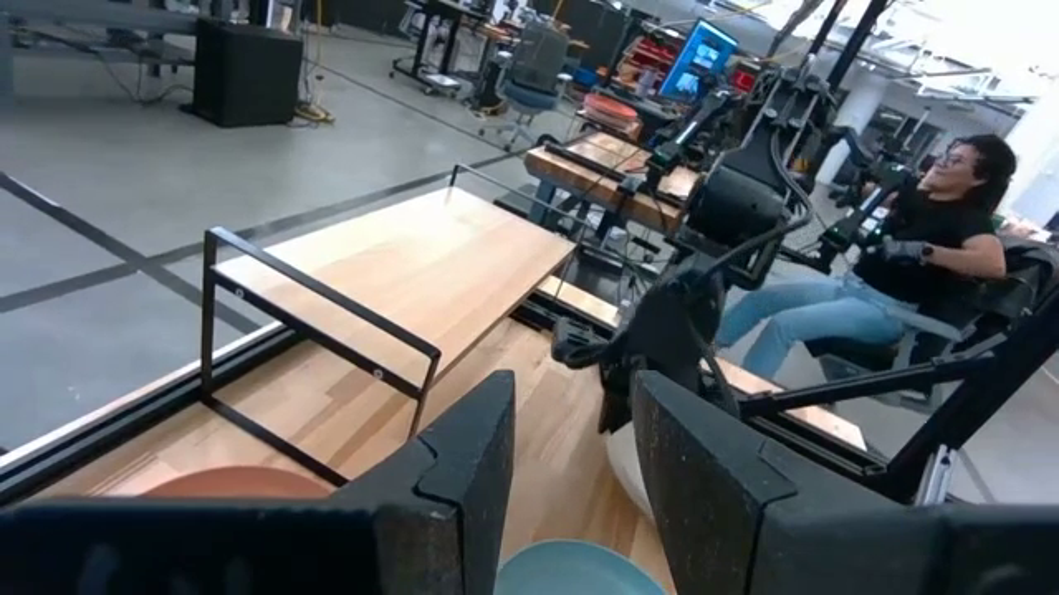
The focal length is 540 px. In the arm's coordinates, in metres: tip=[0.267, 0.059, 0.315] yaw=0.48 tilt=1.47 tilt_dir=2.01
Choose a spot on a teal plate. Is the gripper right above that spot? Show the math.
Teal plate: at (560, 567)
Spot straight below the gripper: below the image
Offset right in the image ≈ 0.122 m
Offset up in the image ≈ 0.219 m
Image right, in the arm's axes = (cos(yaw), sin(yaw)) = (cos(0.48), sin(0.48)) = (0.887, 0.462)
Image up, in the arm's axes = (-sin(yaw), cos(yaw)) = (-0.462, 0.887)
Move = offset right * image right + offset up * image up = 0.122 * (0.887, 0.462) + 0.219 * (-0.462, 0.887) = (0.007, 0.251) m
Goal = tip + move = (0.267, 0.059) + (0.007, 0.251) = (0.274, 0.310) m
Length of the move = sqrt(0.007^2 + 0.251^2) = 0.251 m
Lined up (within 0.02 m)? 0.251 >= 0.02, so no
